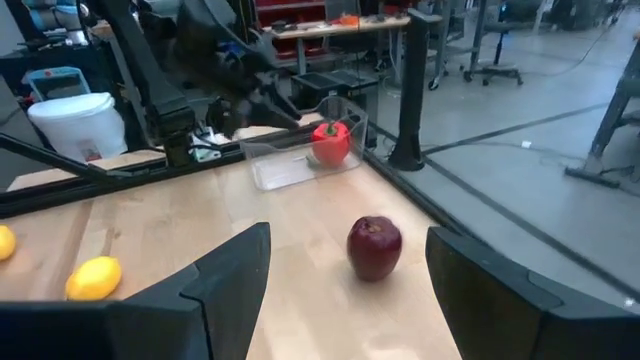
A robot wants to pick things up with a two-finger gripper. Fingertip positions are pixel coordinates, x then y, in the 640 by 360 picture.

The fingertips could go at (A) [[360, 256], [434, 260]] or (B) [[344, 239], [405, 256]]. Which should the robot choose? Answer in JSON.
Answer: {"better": "B", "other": "finger_hits_object"}

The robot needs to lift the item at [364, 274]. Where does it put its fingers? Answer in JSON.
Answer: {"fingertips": [[339, 244], [409, 248]]}

